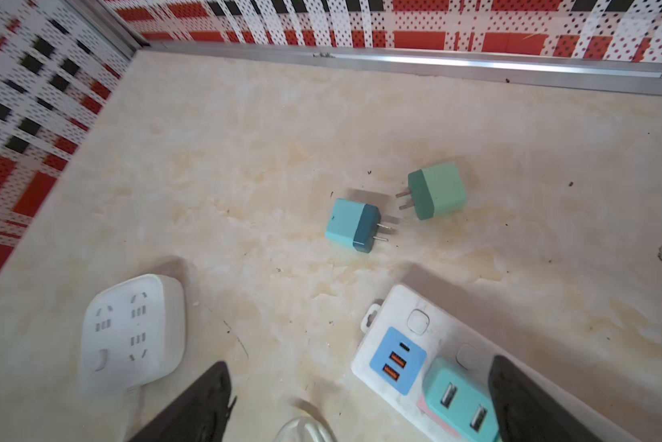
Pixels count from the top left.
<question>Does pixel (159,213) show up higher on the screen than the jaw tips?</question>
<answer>yes</answer>
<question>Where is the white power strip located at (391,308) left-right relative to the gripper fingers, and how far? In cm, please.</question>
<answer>right: 3.0</answer>
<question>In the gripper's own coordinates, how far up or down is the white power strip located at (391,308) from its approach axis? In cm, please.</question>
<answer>down: 7.1</answer>
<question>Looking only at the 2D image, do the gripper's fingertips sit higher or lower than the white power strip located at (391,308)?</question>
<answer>lower</answer>
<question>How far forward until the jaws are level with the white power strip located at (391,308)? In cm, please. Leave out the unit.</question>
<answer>10.7</answer>
